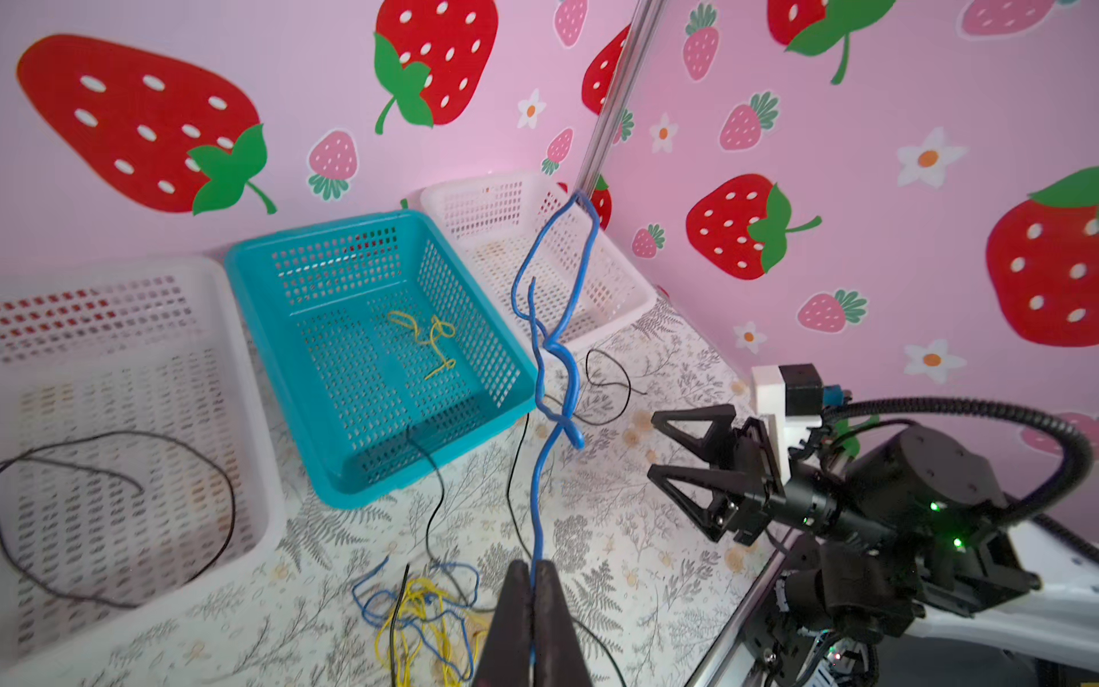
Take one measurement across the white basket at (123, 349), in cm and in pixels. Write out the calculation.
Physical span ≈ 35.2 cm
Opposite edges: (142, 261), (142, 630)
Apparent span = 630 - 261 = 369 px
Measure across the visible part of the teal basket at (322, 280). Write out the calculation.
Physical span ≈ 25.8 cm
Opposite edges: (273, 386), (488, 299)
Apparent span = √((488 - 273)² + (386 - 299)²) = 232 px
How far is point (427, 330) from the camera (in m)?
0.592
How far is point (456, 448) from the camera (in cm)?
40.1
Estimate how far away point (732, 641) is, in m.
0.472
